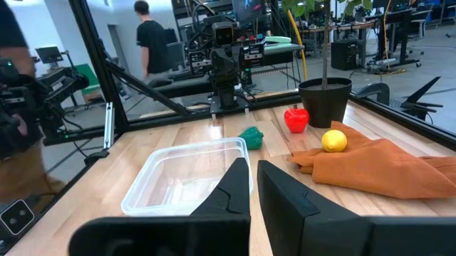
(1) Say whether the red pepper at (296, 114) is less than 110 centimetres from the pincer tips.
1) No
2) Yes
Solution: 2
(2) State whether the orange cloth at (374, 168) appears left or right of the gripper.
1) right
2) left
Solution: 1
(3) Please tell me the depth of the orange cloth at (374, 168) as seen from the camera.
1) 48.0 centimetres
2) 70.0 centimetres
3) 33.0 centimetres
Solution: 3
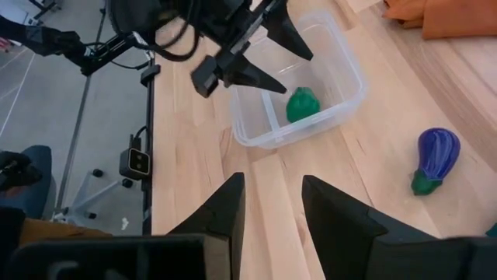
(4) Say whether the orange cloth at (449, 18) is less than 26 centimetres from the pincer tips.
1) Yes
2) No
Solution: 2
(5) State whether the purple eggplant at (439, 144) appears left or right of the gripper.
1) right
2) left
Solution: 1
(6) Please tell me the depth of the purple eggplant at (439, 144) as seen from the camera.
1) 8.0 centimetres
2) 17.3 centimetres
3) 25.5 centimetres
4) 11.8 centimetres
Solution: 3
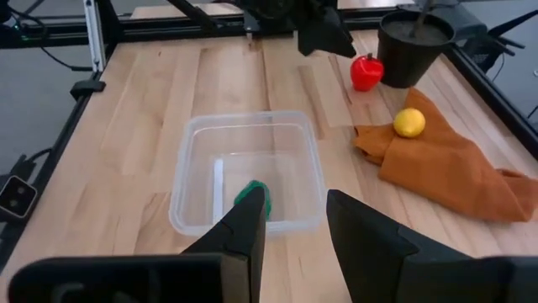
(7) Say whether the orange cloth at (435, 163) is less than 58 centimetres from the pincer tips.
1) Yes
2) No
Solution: 1
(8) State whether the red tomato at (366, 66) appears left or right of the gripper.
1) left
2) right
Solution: 2
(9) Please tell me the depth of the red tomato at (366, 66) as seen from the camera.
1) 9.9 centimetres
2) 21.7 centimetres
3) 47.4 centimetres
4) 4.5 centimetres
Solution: 3
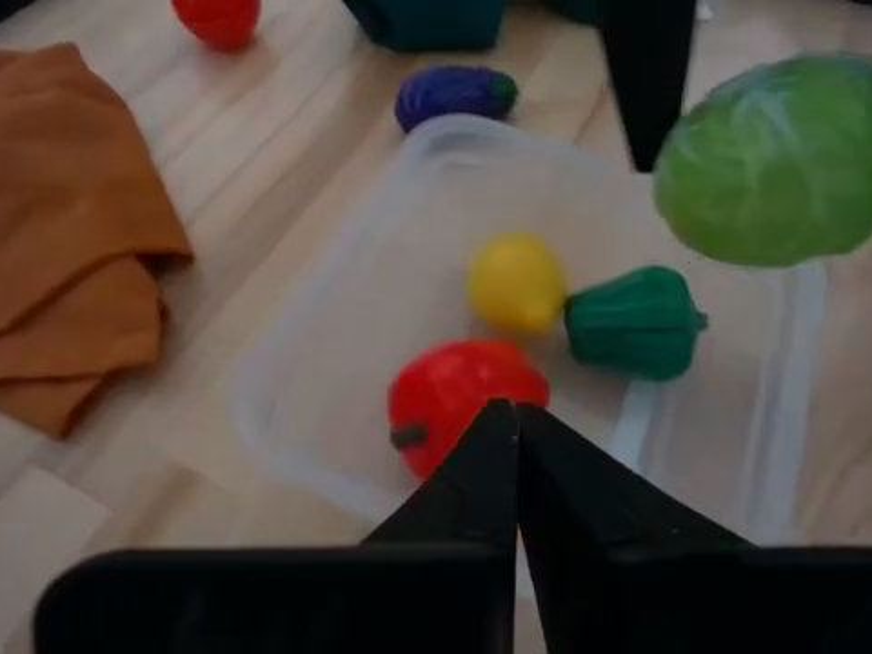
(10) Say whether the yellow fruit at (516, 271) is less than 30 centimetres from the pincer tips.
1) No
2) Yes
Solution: 2
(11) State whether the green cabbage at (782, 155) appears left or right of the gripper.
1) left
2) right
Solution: 2
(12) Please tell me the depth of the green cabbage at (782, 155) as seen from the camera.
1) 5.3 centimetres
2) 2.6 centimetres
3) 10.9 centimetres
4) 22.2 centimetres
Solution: 3
